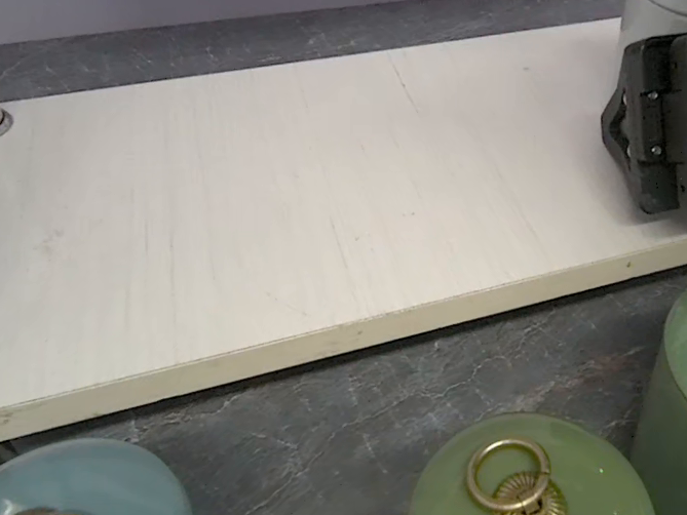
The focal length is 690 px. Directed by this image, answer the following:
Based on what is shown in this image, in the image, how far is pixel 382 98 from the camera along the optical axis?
38.6 cm

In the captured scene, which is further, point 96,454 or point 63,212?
point 63,212

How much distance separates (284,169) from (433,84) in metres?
0.104

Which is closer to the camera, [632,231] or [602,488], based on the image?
[602,488]

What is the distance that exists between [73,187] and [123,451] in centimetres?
15.8

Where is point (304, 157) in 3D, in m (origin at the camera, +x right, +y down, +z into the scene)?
(-0.015, -0.046, 0.355)

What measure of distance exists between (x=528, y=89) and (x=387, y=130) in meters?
0.087

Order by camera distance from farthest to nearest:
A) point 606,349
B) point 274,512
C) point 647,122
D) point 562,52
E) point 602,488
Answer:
point 562,52, point 606,349, point 274,512, point 647,122, point 602,488

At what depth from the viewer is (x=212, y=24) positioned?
2.018 ft

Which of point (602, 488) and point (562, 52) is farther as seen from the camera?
point (562, 52)

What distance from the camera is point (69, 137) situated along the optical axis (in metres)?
0.382

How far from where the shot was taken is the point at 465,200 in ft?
1.052

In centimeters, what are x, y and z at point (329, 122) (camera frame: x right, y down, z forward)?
(-0.3, -6.6, 37.5)

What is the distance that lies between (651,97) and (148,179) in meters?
0.231

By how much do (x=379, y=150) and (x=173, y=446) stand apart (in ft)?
0.527

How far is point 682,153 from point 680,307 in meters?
0.064

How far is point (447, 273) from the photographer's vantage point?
0.950 feet

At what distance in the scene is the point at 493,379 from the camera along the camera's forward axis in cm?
32.6

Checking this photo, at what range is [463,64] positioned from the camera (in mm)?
406

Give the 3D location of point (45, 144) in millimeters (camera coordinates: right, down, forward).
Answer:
(-138, -51, 380)

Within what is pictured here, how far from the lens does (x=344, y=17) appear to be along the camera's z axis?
61.2 centimetres

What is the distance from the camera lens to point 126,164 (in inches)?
14.23

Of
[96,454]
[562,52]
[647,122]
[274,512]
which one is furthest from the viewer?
[562,52]
